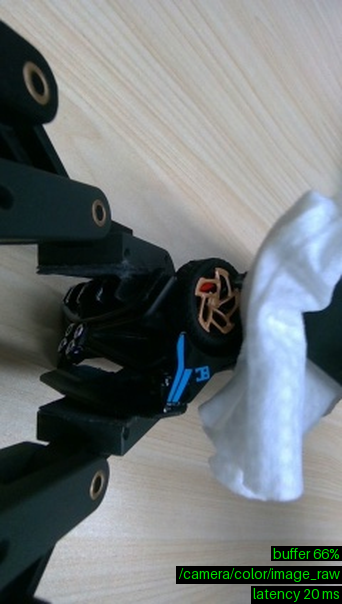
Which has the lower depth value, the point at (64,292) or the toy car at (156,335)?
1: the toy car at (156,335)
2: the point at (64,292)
1
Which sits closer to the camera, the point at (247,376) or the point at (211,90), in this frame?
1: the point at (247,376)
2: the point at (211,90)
1
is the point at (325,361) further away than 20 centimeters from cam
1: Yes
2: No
2
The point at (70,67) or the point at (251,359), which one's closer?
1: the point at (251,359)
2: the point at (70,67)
1
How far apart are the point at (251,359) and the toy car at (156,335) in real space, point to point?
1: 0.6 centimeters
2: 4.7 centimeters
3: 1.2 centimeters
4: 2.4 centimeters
4
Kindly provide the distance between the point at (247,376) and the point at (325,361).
2.3 centimeters
